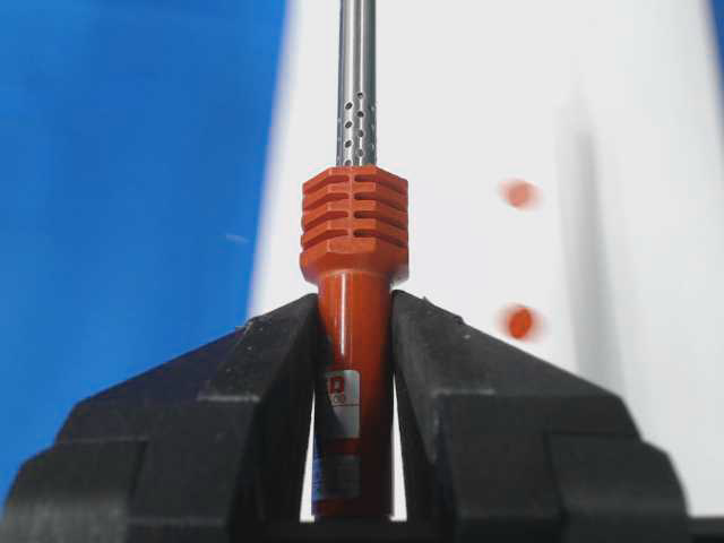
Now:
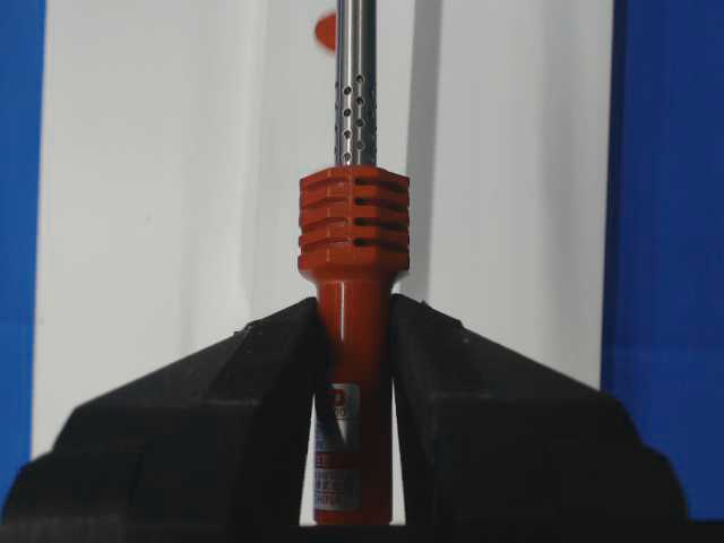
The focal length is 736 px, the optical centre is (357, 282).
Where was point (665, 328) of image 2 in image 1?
out of view
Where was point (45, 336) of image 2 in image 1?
out of view
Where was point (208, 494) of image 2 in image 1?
on the gripper
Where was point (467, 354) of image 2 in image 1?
on the gripper
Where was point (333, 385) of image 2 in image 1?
moved
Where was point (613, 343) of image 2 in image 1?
out of view
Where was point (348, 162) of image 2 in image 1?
moved
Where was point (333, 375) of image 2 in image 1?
moved
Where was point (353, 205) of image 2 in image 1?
moved
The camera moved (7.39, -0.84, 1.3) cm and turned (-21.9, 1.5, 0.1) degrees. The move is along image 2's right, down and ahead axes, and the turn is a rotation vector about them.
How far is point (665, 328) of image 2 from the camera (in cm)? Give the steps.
Match in image 1: out of view, so can't triangulate
Depth ≈ 30.9 cm
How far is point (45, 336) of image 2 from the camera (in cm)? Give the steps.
Match in image 1: out of view, so can't triangulate
Depth ≈ 29.5 cm
